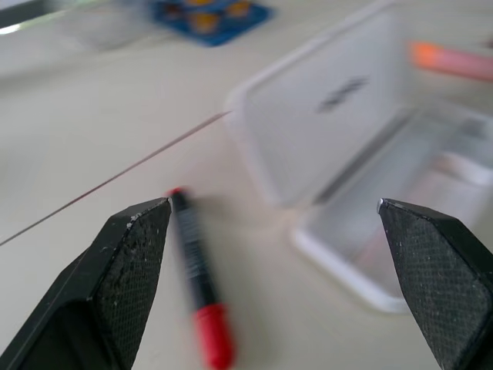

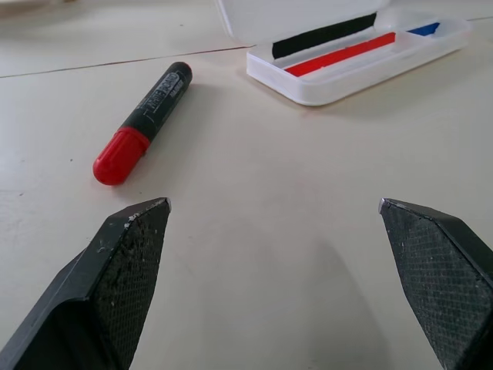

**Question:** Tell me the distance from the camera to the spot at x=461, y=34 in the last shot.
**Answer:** 0.251 meters

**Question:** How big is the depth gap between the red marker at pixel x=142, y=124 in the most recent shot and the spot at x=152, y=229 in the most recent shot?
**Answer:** 0.093 meters

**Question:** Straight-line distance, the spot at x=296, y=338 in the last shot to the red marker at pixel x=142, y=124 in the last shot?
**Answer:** 0.139 meters

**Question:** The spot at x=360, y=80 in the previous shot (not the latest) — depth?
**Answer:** 0.232 meters

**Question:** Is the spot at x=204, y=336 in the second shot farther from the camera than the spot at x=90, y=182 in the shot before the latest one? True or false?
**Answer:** false

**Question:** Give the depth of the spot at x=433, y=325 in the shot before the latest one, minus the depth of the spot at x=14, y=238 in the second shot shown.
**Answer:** -0.067 meters

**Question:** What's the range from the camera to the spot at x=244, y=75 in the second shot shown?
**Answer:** 0.247 meters

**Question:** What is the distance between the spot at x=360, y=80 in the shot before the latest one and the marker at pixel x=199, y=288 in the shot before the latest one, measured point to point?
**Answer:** 0.190 meters

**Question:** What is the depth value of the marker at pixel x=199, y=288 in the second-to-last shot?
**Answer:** 0.183 meters

